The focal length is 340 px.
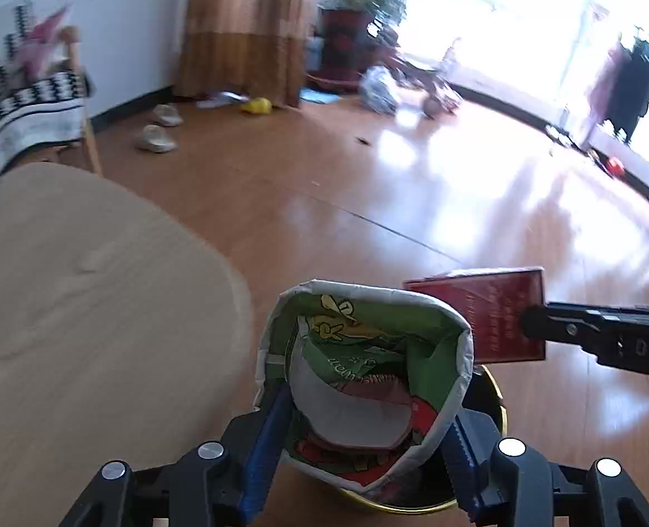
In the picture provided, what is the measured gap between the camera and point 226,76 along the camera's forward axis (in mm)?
1775

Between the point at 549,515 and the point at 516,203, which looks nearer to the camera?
the point at 549,515

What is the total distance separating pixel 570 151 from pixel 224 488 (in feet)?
10.32

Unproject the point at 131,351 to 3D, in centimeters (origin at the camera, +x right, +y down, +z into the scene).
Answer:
(-10.8, 4.5, 16.2)

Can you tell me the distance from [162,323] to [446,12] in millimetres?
3092

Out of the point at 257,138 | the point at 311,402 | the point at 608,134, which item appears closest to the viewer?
the point at 311,402

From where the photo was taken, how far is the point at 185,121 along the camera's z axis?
1555 millimetres

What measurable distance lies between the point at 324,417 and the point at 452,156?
5.369ft

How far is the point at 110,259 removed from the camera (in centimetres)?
21.2

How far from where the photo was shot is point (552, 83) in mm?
2137

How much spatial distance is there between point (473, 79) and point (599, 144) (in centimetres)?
123.9

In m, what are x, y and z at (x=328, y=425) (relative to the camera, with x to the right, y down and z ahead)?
(0.001, 0.052, 0.101)

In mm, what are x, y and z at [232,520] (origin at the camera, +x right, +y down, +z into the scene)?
(-23, 57, 59)

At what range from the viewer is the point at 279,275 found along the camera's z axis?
824 millimetres

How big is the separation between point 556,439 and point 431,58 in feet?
7.65

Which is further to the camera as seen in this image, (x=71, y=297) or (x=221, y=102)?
(x=221, y=102)

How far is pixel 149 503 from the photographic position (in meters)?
0.06

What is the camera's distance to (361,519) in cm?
43.9

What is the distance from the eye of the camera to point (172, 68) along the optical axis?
173.8cm

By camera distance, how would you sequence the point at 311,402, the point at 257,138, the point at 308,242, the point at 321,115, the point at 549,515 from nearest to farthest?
1. the point at 549,515
2. the point at 311,402
3. the point at 308,242
4. the point at 257,138
5. the point at 321,115

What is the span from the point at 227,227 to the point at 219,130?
0.77 meters

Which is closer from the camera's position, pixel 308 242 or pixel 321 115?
pixel 308 242

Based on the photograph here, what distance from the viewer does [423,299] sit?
3.63 inches
